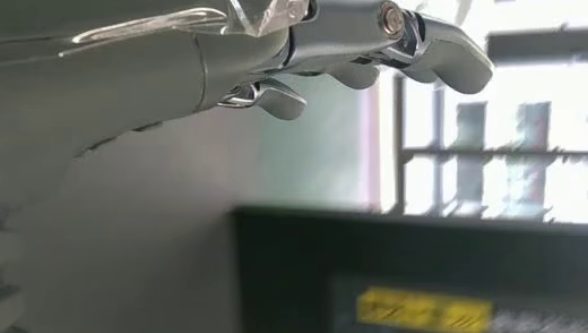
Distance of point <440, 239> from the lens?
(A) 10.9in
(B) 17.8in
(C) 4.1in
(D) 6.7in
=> (A) 10.9in
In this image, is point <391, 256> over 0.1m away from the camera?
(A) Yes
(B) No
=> (A) Yes
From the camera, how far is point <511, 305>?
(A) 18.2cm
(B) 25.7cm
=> (B) 25.7cm
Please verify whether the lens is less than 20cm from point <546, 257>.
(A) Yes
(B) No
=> (B) No
